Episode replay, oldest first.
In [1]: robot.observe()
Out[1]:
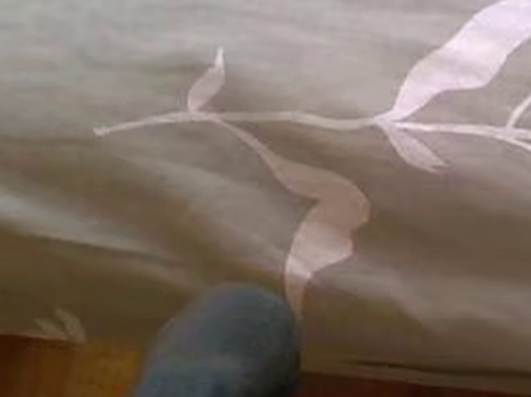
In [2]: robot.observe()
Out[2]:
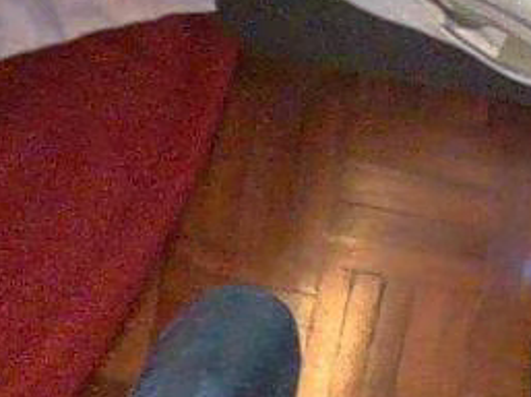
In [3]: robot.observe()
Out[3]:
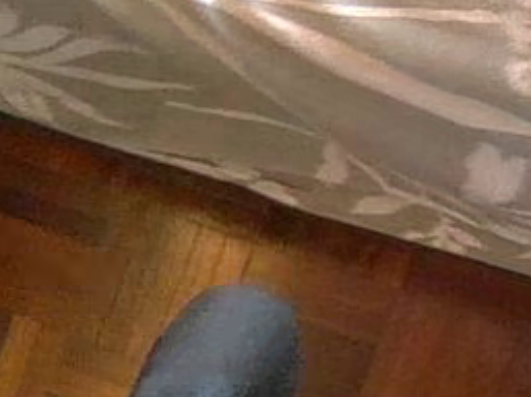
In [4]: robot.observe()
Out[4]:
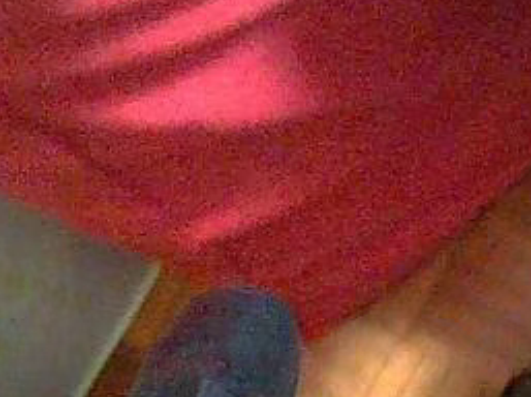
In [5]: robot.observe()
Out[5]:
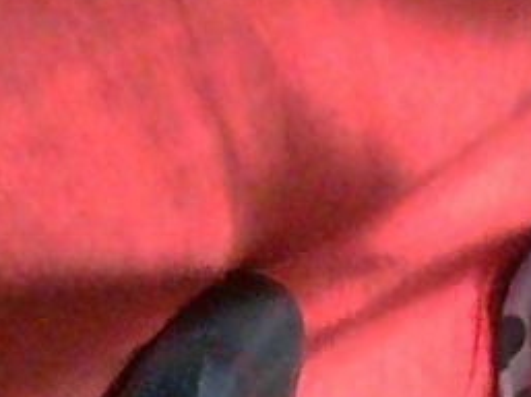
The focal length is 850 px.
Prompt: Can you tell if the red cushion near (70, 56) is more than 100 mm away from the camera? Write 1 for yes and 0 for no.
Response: 0

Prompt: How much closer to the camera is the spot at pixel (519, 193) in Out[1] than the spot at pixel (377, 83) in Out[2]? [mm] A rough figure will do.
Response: 405 mm

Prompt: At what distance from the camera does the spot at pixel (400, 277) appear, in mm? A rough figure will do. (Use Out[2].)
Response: 644 mm

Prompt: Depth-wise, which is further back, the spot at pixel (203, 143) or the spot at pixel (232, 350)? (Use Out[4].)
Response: The spot at pixel (203, 143)

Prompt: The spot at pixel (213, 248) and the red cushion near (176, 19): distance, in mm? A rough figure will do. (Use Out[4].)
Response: 173 mm

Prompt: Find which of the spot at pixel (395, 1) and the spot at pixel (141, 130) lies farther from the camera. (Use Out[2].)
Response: The spot at pixel (141, 130)

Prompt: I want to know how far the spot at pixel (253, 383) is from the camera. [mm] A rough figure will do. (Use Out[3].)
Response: 79 mm

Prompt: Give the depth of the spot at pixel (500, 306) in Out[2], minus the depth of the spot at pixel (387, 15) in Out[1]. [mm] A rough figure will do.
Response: 359 mm

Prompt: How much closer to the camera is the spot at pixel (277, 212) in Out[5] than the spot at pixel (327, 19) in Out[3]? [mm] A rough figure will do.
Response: 211 mm

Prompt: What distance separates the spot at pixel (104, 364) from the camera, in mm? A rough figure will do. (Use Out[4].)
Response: 714 mm

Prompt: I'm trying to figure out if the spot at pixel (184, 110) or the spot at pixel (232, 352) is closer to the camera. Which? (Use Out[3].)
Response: The spot at pixel (232, 352)

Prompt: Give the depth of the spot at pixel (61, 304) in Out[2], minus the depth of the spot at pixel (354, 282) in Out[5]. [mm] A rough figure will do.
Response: 441 mm

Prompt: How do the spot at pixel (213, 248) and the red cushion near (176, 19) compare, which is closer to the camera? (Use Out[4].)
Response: The red cushion near (176, 19)

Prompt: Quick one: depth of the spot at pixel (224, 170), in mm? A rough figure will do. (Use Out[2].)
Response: 682 mm

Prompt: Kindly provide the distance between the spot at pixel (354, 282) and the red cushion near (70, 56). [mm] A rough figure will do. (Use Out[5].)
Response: 62 mm

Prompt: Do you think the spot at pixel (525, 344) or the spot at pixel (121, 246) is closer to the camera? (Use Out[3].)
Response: The spot at pixel (525, 344)

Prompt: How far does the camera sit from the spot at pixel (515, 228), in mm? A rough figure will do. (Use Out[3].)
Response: 397 mm

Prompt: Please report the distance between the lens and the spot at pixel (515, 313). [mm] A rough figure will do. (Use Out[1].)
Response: 256 mm

